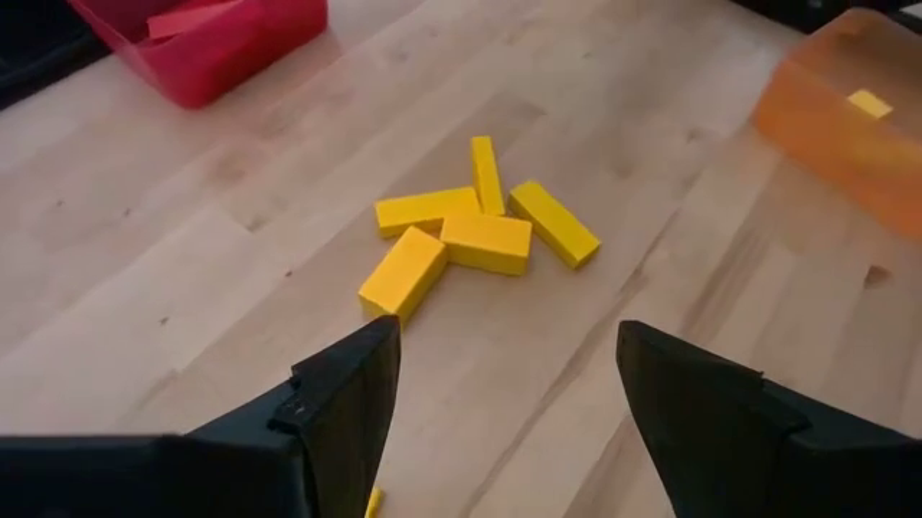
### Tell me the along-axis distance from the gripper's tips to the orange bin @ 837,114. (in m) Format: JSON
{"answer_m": 0.281}

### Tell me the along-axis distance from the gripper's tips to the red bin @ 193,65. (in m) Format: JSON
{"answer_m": 0.306}

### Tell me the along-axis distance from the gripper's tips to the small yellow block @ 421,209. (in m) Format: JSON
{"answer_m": 0.237}

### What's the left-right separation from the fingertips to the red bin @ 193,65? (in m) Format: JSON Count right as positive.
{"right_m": -0.229}

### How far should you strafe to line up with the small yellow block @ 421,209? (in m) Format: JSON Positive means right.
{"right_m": -0.043}

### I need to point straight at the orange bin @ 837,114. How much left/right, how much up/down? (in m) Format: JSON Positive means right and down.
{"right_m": 0.278, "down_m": -0.042}

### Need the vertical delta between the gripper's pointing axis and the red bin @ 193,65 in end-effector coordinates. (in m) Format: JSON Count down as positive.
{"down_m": -0.079}

